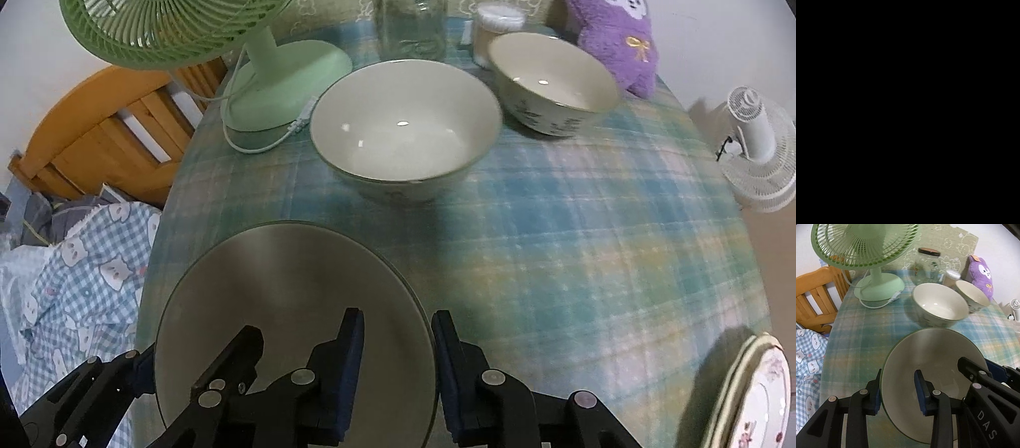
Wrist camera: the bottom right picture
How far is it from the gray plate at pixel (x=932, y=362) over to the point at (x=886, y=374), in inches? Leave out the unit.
2.8
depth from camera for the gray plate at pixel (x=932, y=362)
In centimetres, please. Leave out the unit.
13.7
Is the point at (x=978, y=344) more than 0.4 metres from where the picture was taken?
no
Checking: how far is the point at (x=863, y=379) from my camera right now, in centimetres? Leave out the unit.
16.9
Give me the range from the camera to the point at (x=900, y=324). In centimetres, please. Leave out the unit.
24.6
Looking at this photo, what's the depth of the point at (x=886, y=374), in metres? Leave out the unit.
0.090
